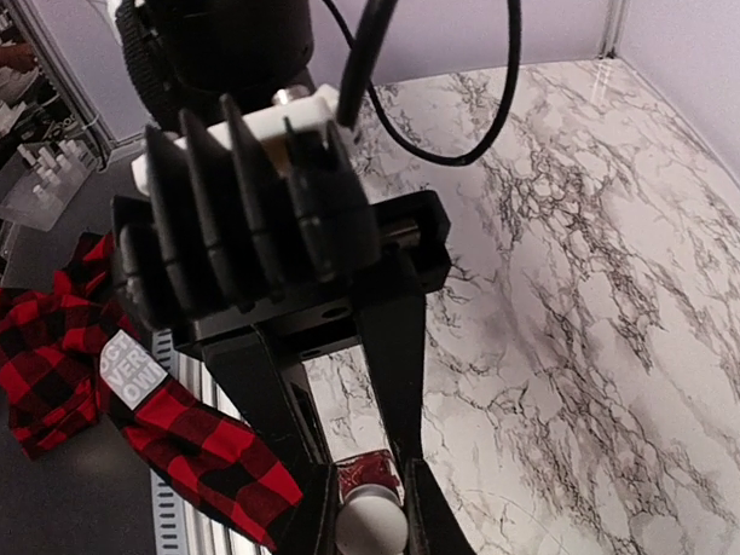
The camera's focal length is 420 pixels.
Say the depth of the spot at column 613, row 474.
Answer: 0.306 m
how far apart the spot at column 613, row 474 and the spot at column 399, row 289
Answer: 0.333 m
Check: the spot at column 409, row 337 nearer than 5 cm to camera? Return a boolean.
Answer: false
